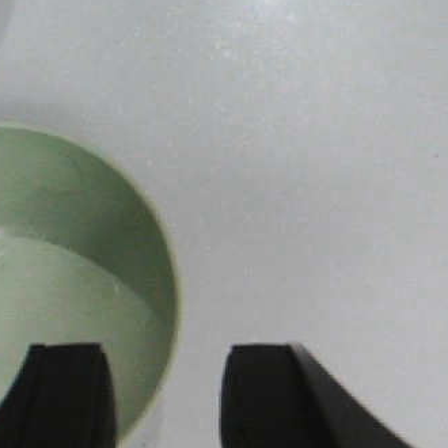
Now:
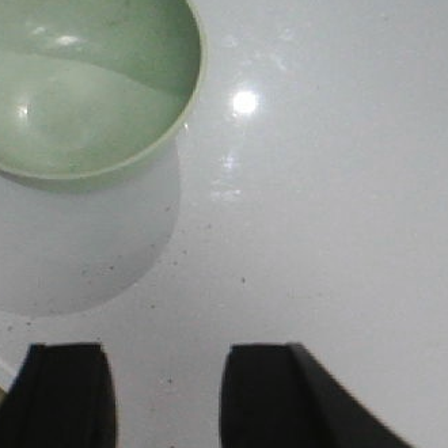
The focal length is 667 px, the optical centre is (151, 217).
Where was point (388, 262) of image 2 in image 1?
out of view
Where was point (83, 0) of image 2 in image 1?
[23, 174]
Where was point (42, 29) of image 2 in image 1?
out of view
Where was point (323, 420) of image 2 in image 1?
on the gripper
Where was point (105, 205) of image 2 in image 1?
hidden
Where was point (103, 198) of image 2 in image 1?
hidden
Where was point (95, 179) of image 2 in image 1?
out of view
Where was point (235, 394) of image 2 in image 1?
on the gripper
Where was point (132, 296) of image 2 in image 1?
out of view
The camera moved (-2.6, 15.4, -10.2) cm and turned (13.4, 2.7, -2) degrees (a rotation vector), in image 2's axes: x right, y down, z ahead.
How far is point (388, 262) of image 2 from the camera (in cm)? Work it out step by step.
In image 1: out of view, so can't triangulate
Depth by eye ≈ 33.9 cm
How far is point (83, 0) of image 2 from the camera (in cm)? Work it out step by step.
In image 1: (23, 174)
Lens distortion: small
Without the rotation = (23, 174) rotated by (-13.4, -2.7, 2) degrees = (-13, 326)
Parallax in y = 326 − 0 = 326 px
Pixels from centre = 326 − 217 = 109 px
Depth = (focal length × move down − pixels from centre × move ahead) ÷ parallax = (667 × 15.4 − 109 × (-10.2)) ÷ 326 = (10271.8 − (-1111.8)) ÷ 326 = 11383.6 ÷ 326 = 34.9 cm
